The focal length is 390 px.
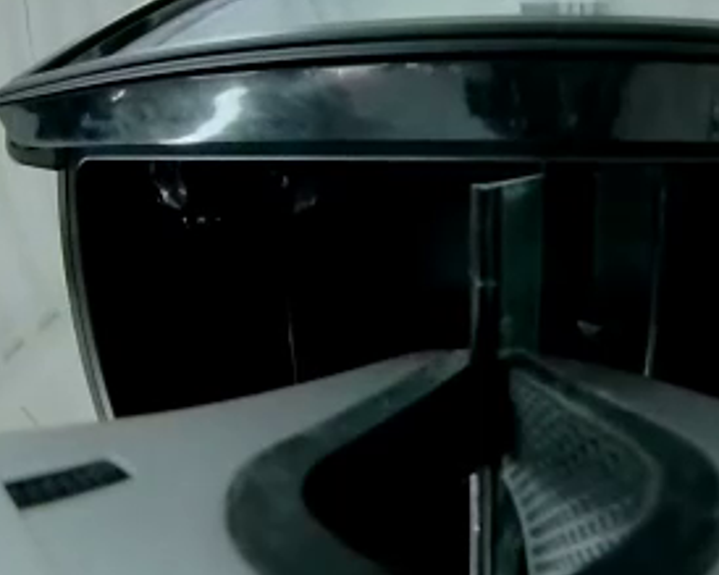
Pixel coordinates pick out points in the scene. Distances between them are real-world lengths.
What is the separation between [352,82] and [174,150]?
0.347 feet

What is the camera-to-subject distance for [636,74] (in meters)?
0.092

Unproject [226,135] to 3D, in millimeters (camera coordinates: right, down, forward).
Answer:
(-61, -63, 172)

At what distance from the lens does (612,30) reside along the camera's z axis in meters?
0.088

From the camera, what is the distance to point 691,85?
0.086 meters

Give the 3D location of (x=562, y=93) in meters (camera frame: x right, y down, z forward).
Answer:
(0.065, -0.062, 0.107)

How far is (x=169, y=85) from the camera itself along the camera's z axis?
16.8cm

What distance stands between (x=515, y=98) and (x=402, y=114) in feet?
0.137

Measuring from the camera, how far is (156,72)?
167mm

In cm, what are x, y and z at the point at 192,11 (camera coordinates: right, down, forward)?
(-17.3, -23.8, 31.8)

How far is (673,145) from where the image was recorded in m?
0.102

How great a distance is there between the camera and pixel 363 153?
0.150 meters

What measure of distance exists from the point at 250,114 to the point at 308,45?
0.041 metres

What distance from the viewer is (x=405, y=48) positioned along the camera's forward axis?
119 mm

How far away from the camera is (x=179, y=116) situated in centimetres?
17.6

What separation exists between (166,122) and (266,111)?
0.199 ft
